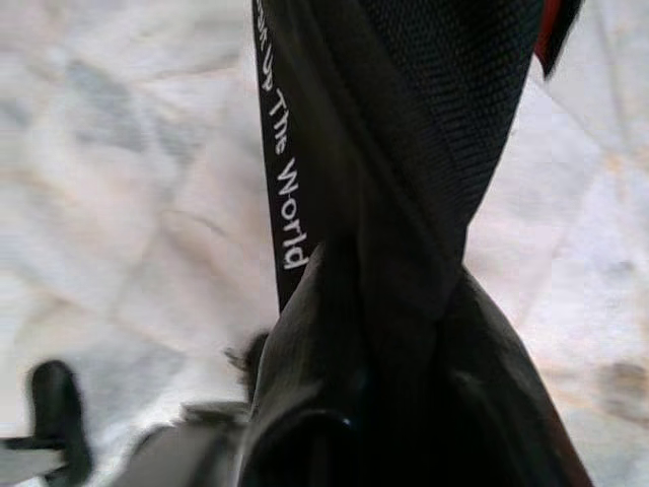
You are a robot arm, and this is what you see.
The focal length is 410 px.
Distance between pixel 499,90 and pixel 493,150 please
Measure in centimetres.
0.9
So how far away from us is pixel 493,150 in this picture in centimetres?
6.7
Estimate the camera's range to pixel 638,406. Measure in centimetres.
68.6
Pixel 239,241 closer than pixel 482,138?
no
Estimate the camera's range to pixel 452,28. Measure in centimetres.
6.3
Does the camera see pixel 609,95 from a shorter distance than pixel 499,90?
no
